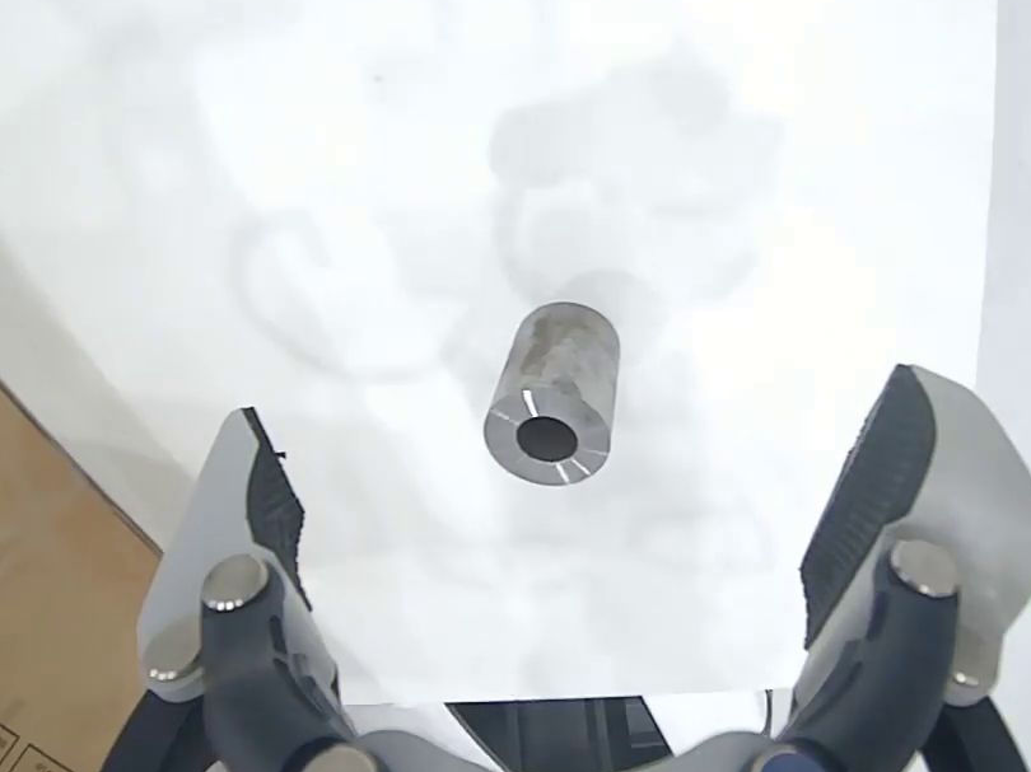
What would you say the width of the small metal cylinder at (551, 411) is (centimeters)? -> Around 3.3 cm, I'd say.
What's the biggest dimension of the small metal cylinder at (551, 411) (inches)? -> Approximately 2.2 in.
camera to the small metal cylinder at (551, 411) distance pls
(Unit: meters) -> Around 0.173 m.
